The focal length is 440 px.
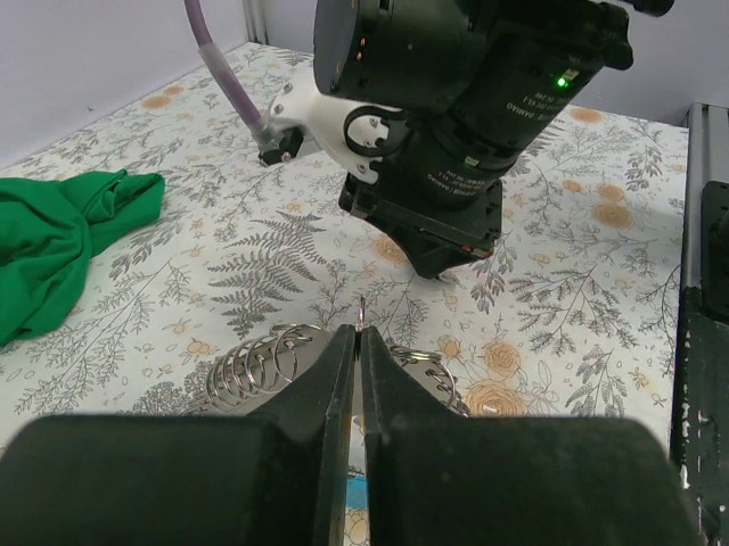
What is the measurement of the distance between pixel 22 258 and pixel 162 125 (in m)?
0.285

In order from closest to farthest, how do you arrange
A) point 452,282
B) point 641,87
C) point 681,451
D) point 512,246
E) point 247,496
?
1. point 247,496
2. point 681,451
3. point 452,282
4. point 512,246
5. point 641,87

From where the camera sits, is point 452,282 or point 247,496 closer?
point 247,496

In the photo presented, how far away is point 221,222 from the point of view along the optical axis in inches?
17.17

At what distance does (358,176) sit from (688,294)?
301 millimetres

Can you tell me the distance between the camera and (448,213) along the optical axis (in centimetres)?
25.8

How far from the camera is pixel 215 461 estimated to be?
0.106ft

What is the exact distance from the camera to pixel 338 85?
6.60 inches

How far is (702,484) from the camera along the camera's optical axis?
0.859ft

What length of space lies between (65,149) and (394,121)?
1.590 ft

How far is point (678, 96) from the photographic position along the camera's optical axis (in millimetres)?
604

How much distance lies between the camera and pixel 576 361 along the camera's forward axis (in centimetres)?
32.2

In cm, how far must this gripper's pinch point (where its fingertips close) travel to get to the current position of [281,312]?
21.7

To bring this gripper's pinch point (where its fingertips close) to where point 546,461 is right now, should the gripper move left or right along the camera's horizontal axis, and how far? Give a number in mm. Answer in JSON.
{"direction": "right", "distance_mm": 17}

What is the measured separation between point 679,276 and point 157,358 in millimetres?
433

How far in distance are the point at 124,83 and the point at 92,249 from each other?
14.26 inches

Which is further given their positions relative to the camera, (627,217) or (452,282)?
(627,217)

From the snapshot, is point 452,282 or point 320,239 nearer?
point 452,282

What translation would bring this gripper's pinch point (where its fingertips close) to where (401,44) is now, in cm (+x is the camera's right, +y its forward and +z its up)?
(1.6, 0.8, 10.2)

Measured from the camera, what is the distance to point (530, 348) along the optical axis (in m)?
0.330

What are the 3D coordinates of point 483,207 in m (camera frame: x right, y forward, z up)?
(0.072, 0.272, 0.044)

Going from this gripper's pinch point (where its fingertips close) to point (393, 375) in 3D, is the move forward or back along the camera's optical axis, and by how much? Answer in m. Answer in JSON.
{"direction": "back", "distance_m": 0.050}

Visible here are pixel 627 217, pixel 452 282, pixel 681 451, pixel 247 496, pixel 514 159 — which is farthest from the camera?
pixel 627 217

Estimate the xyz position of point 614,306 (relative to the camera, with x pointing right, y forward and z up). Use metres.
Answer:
(0.201, 0.357, -0.023)

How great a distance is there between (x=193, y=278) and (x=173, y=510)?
0.380 meters

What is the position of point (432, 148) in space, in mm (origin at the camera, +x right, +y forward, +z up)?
(33, 228, 67)

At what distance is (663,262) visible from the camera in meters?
0.391
